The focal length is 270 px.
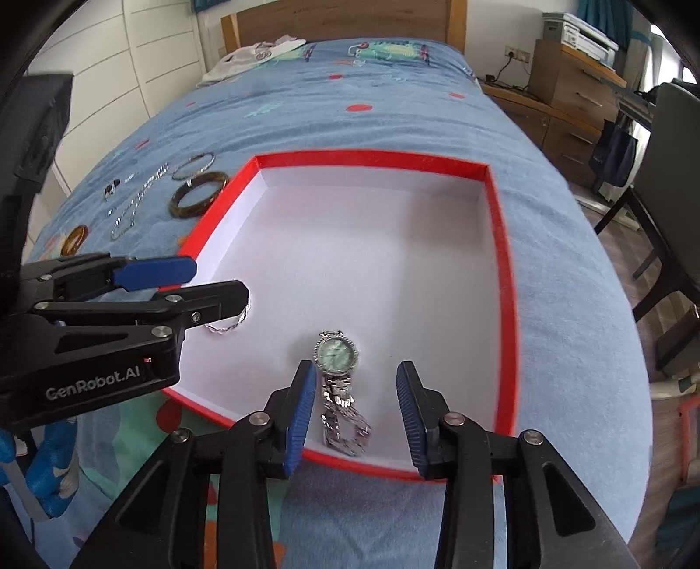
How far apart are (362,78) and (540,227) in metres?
0.67

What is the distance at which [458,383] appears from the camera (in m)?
0.13

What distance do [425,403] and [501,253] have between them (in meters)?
0.10

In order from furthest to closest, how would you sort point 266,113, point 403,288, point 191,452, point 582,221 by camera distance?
1. point 266,113
2. point 582,221
3. point 403,288
4. point 191,452

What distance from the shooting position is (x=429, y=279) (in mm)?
168

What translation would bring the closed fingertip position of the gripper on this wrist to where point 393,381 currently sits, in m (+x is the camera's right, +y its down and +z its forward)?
(0.019, 0.007, 0.007)

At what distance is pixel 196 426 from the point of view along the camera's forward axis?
12.0 centimetres

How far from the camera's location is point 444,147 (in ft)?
0.88

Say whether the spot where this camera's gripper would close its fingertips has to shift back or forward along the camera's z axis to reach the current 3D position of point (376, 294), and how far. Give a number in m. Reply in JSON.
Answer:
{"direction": "forward", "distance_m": 0.037}

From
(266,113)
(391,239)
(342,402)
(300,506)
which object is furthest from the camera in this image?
(266,113)

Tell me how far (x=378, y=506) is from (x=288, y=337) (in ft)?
0.35

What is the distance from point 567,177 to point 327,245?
1.79 meters

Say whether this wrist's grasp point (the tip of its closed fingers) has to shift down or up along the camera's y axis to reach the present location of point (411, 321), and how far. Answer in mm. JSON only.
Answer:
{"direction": "up", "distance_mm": 23}

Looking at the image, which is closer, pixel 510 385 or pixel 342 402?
pixel 510 385

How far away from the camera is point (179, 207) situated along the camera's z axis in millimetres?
228

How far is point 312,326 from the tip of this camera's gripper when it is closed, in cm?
4.5

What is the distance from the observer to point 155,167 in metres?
0.32

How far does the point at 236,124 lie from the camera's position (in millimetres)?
380

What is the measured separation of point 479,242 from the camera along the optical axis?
17.8cm

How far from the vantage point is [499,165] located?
251 millimetres

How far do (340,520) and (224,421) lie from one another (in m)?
0.07

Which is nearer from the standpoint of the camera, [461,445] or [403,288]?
[461,445]

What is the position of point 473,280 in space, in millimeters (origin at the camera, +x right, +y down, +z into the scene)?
(76, -12, 163)

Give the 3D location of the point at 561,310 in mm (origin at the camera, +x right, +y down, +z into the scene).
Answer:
(142, 8, 148)

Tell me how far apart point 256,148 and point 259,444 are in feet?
1.15

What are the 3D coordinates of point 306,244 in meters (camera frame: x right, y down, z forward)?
(-0.036, -0.040, 0.194)

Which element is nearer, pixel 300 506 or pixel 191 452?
pixel 191 452
